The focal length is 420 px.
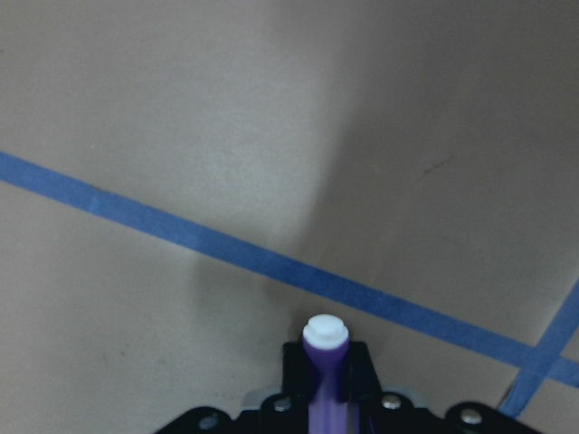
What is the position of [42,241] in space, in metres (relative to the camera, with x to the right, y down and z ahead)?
(-0.088, 0.008, 0.149)

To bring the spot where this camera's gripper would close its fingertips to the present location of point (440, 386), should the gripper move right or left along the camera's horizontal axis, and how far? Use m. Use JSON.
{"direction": "right", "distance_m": 0.045}

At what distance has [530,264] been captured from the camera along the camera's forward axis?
0.145m

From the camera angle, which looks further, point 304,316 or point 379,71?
point 304,316

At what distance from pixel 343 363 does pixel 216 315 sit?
1.95 inches

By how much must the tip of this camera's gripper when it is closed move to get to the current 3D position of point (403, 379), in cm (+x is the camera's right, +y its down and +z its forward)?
(3.1, 0.4, 0.1)

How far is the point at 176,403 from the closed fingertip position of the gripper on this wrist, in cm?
6.2

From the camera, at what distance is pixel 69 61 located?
0.130 m

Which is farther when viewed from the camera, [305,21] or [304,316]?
[304,316]

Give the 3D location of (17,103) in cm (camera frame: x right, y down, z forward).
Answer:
(-8.8, -3.7, 13.4)

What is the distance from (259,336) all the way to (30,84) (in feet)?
0.377

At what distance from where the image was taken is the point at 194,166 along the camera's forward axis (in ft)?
0.455

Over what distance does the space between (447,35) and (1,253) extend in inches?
6.57

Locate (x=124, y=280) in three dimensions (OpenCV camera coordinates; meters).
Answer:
(-0.061, 0.023, 0.153)

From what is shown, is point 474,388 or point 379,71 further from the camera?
point 474,388

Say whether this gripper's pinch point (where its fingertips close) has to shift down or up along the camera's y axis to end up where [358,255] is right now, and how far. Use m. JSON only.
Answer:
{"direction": "up", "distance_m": 0.045}

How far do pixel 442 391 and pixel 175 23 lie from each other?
0.161m

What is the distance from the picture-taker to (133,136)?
13.6 cm

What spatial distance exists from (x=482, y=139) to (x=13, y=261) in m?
0.168

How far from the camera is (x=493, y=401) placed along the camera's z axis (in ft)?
0.537

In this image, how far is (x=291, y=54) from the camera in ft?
0.416

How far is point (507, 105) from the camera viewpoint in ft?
0.424

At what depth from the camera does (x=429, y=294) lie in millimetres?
150

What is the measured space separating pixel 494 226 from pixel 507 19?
0.210ft

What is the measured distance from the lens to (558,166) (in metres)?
0.135
